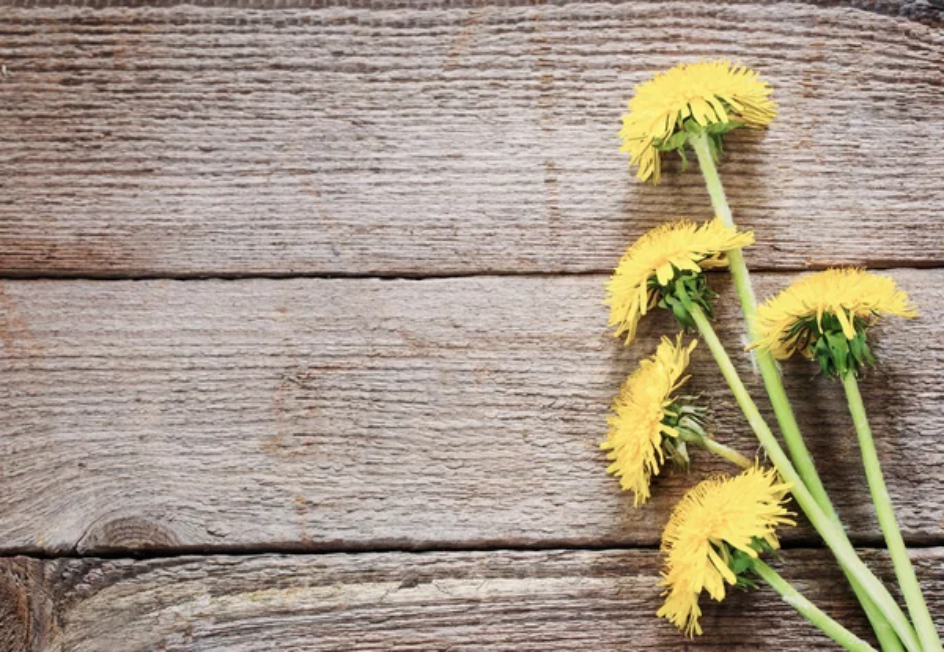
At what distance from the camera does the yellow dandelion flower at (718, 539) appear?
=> 0.296 metres
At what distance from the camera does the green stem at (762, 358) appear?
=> 0.318 metres
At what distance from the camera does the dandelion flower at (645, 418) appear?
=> 0.309 metres
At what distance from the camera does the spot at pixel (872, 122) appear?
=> 0.343 metres
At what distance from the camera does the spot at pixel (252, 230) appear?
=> 0.343 metres
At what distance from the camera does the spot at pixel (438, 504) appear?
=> 0.335 metres
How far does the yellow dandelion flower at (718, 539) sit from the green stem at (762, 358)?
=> 0.049 metres
